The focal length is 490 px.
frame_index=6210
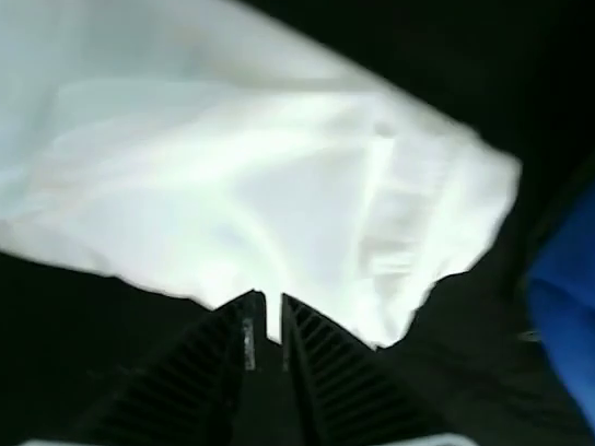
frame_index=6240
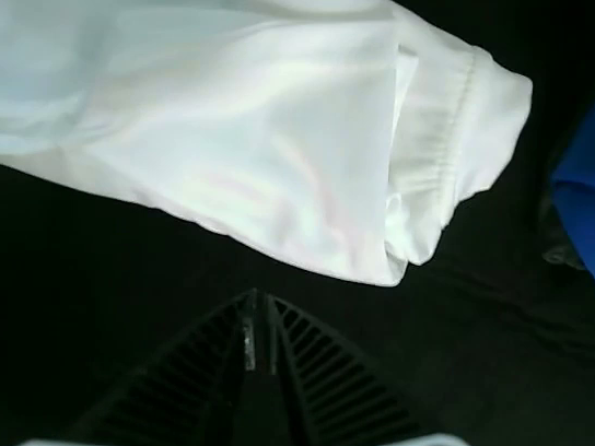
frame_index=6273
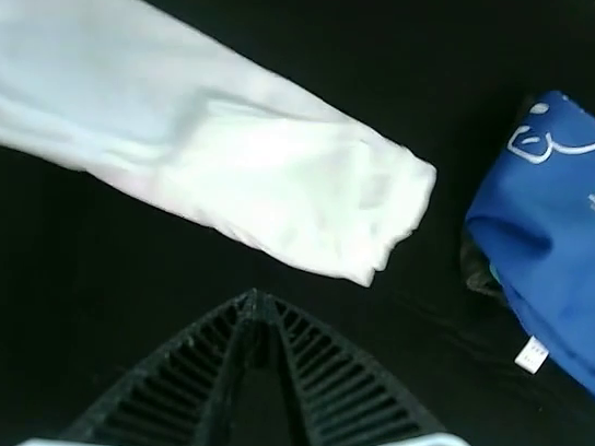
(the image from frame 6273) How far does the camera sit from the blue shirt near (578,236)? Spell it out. Eleven inches
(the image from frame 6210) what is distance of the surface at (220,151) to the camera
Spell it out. Seven inches
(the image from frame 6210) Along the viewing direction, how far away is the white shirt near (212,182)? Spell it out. Eight inches
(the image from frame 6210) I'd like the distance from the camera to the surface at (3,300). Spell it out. Eight inches
